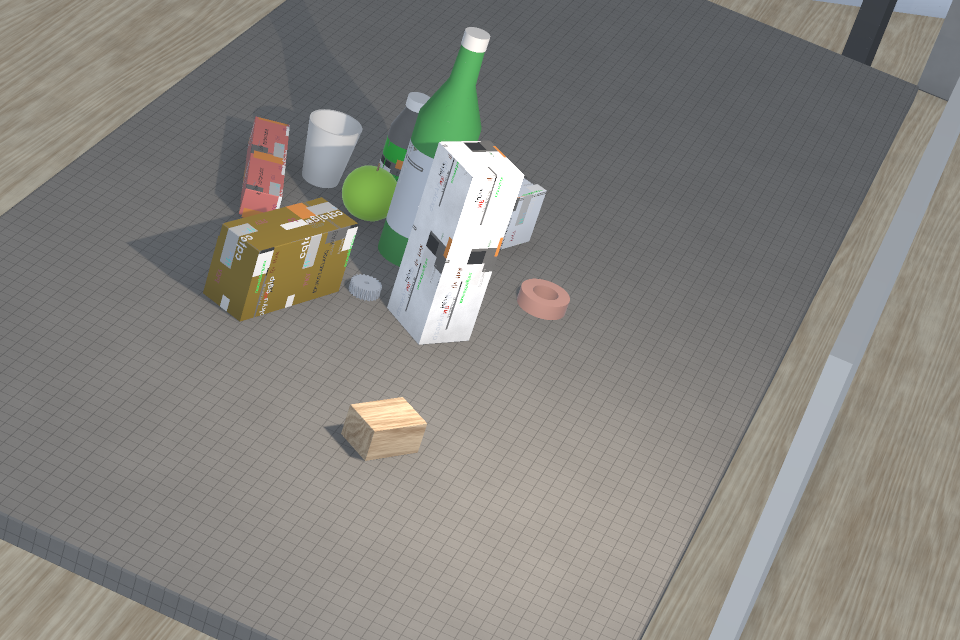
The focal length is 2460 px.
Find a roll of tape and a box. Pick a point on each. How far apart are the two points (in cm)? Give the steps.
Roll of tape: pixel (543, 299), depth ≈ 293.0 cm
Box: pixel (280, 258), depth ≈ 272.0 cm
Offset in the image plane ≈ 29.9 cm
Depth offset = 293.0 − 272.0 = 21.0 cm
Straight-line distance = √(offset in the image plane² + depth offset²) = √(29.9² + 21.0²) = 36.5 cm
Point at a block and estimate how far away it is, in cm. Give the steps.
Pixel: (383, 428)
Edges: (342, 434), (425, 422)
Span in pixels = √((425 − 342)² + (434 − 422)²) = 84 px
Real span ≈ 8.8 cm
Depth = focal length × real span ÷ span in pixels = 2460 × 8.8 ÷ 84 = 257.7 cm
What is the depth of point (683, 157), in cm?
343.0
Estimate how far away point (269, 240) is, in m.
2.709
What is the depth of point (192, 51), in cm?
467.0
